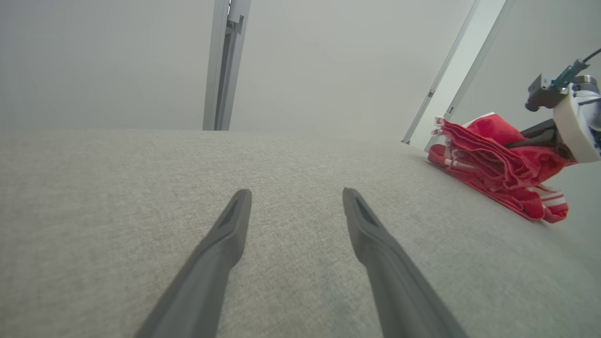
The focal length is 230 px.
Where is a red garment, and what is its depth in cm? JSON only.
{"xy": [505, 172], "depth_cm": 30.1}
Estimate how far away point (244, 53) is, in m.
0.524
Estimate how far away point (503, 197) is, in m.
0.313
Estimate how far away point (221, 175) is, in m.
0.181
